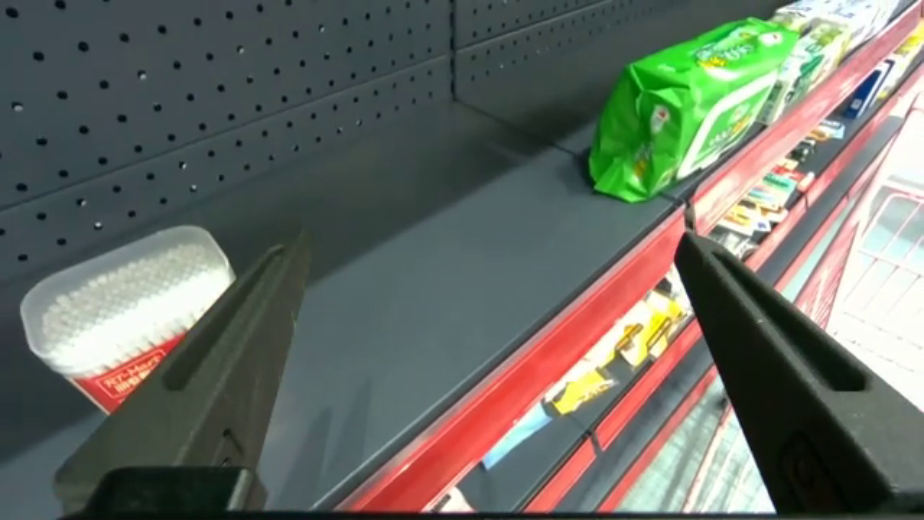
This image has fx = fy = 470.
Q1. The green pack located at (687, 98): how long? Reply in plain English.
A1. About 20.0cm.

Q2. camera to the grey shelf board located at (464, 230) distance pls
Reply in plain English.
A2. The camera is 39.3cm from the grey shelf board located at (464, 230).

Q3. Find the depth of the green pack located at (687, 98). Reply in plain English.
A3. The depth is 33.8cm.

